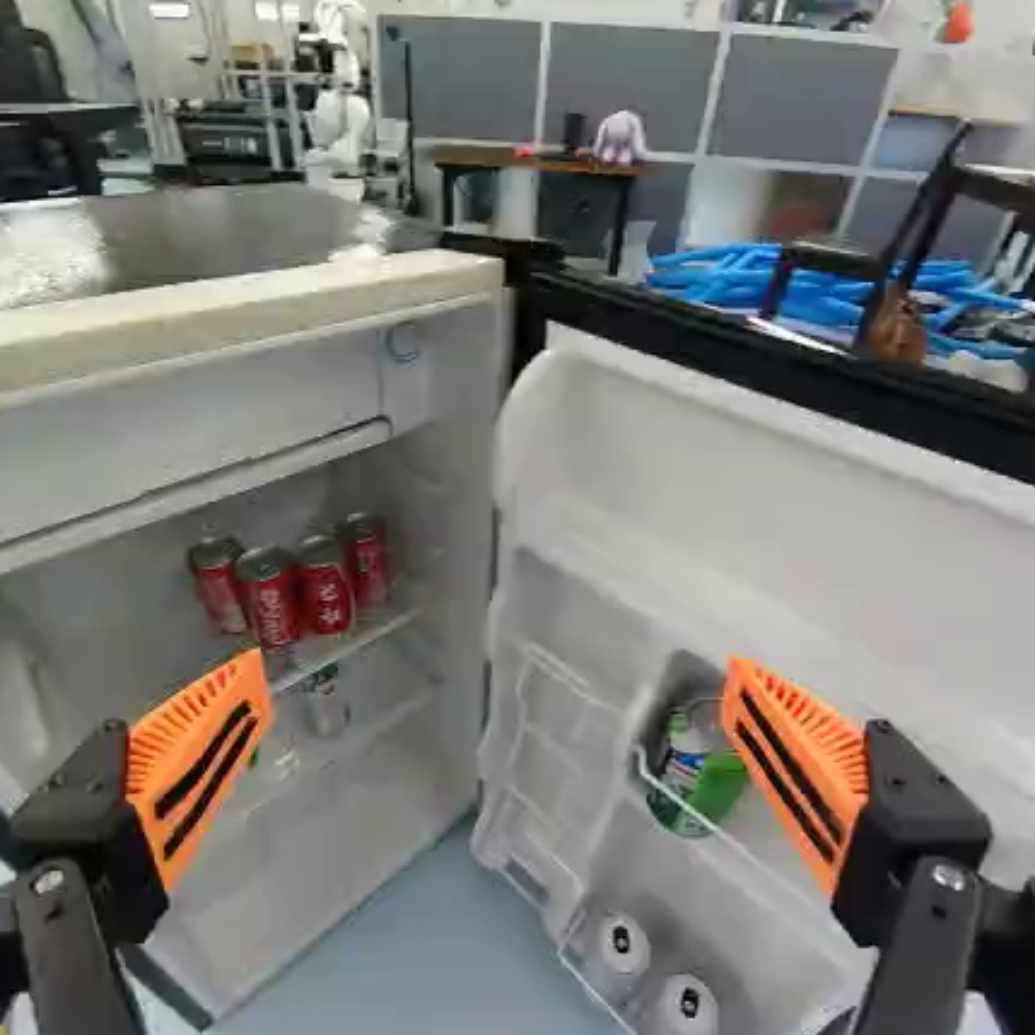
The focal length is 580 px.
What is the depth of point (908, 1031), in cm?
8.1
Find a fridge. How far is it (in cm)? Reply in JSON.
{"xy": [893, 577], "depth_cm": 30.8}
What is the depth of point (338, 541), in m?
0.634
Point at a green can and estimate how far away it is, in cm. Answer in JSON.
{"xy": [700, 765], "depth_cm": 41.0}
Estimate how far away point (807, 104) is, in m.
2.892
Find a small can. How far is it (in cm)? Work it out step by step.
Pixel: (266, 570)
Edges: (258, 547), (286, 645)
Size in the image = √((286 − 258)² + (645 − 547)²) = 102 px
Actual size ≈ 11.0 cm
Depth = focal length × actual size ÷ size in the image = 580 × 11.0 ÷ 102 = 62.5 cm
